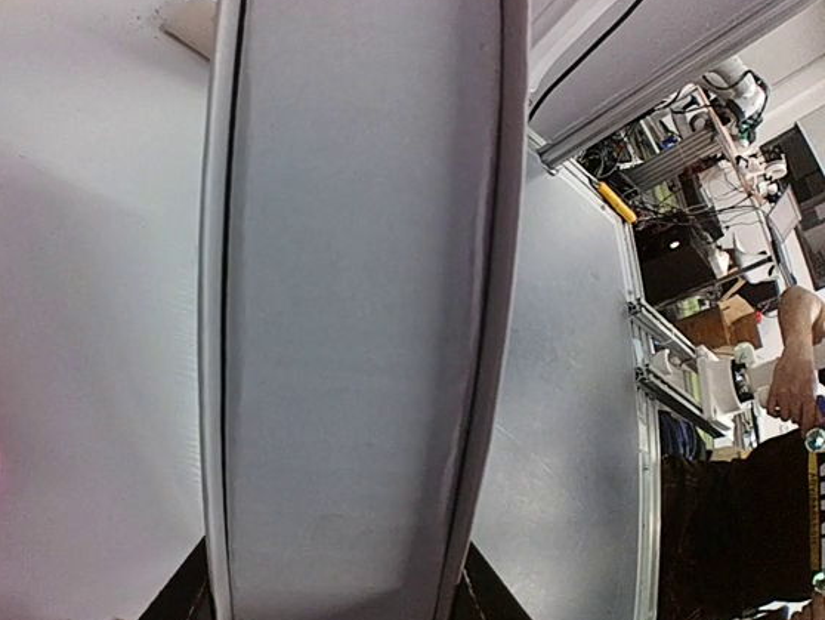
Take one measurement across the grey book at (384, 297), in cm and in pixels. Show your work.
Real size: about 4.3 cm
Edges: (202, 289), (507, 304)
Size in pixels = sqrt((507 - 202)^2 + (304 - 289)^2) = 305 px
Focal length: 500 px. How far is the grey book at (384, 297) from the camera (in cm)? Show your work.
Depth = focal length * real size / size in pixels = 500 * 4.3 / 305 = 7.0 cm
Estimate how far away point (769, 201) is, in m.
2.030
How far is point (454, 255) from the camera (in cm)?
6.7
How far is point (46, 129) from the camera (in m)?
0.345
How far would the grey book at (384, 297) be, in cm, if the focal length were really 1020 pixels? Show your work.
Depth = focal length * real size / size in pixels = 1020 * 4.3 / 305 = 14.4 cm
